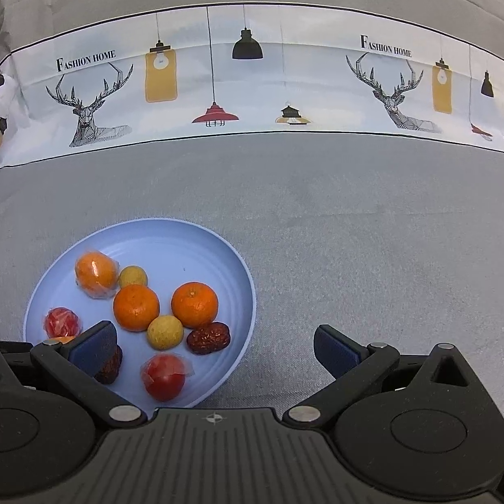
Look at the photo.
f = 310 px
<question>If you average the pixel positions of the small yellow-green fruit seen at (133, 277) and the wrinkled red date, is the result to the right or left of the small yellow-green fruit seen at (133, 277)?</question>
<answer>Right</answer>
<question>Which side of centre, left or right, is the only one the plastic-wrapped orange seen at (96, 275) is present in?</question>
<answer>Left</answer>
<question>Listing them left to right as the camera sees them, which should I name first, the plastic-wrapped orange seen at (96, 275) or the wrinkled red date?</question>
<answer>The plastic-wrapped orange</answer>
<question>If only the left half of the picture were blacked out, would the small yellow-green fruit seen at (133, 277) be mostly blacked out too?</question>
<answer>Yes</answer>
